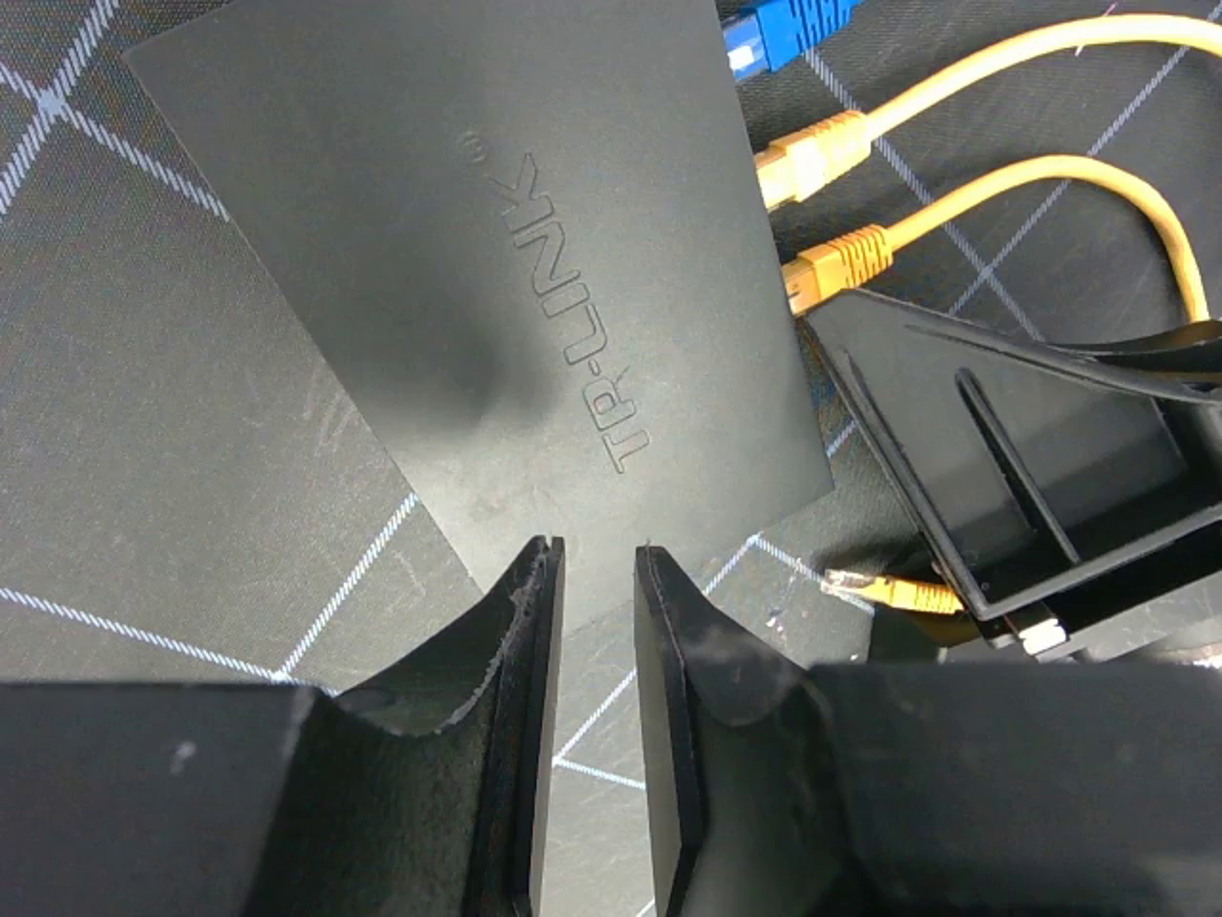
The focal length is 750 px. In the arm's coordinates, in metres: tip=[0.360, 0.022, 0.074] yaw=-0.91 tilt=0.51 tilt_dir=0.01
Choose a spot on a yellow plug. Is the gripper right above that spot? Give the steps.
Yellow plug: at (799, 163)
Going straight down, the gripper lands at: (548, 472)
Offset right in the image ≈ 0.064 m
Offset up in the image ≈ 0.067 m
Image right, in the arm's axes = (cos(yaw), sin(yaw)) = (cos(-0.91), sin(-0.91)) = (0.614, -0.790)
Image up, in the arm's axes = (-sin(yaw), cos(yaw)) = (0.790, 0.614)
Move = offset right * image right + offset up * image up = 0.064 * (0.614, -0.790) + 0.067 * (0.790, 0.614) = (0.092, -0.009) m
Target = tip + move = (0.360, 0.022) + (0.092, -0.009) = (0.452, 0.013) m
Distance to move = sqrt(0.092^2 + (-0.009)^2) = 0.092 m
Lined up (within 0.02 m)? 0.092 >= 0.02, so no
